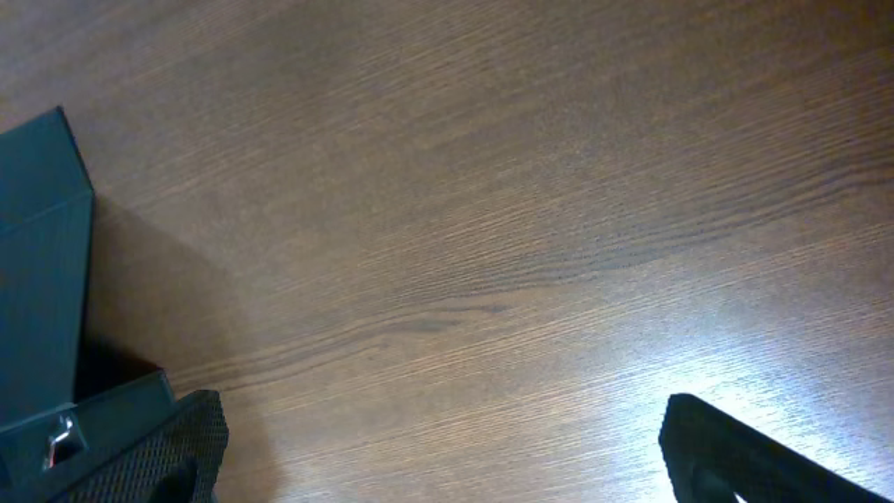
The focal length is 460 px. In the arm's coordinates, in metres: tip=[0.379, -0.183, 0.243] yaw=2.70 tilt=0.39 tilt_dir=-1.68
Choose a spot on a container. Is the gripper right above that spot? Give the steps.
Container: at (35, 280)
Going straight down, the gripper lands at: (489, 276)
Error right in the image ≈ -0.371 m
Error up in the image ≈ -0.007 m
Image right, in the arm's axes = (cos(yaw), sin(yaw)) = (cos(2.70), sin(2.70)) = (-0.904, 0.427)
Image up, in the arm's axes = (-sin(yaw), cos(yaw)) = (-0.427, -0.904)
Move = error right · image right + error up · image up = -0.371 · (-0.904, 0.427) + (-0.007) · (-0.427, -0.904) = (0.338, -0.152) m
New position = tip + move = (0.379, -0.183) + (0.338, -0.152) = (0.717, -0.335) m
Length of the move = √(0.338² + (-0.152)²) = 0.371 m
Lined up (within 0.02 m)? 0.371 ≥ 0.02, so no
